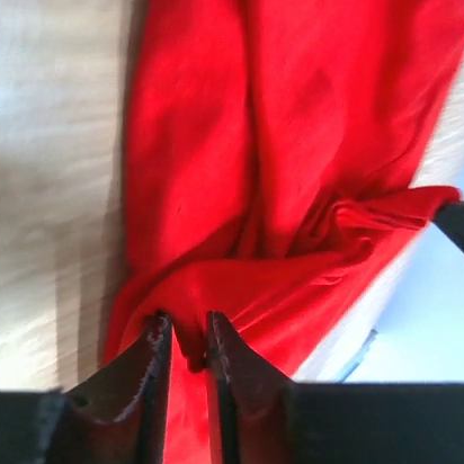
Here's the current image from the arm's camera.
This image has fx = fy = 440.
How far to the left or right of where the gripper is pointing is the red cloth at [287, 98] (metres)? Right by 0.037 m
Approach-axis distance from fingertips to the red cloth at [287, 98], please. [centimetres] 6.8 cm
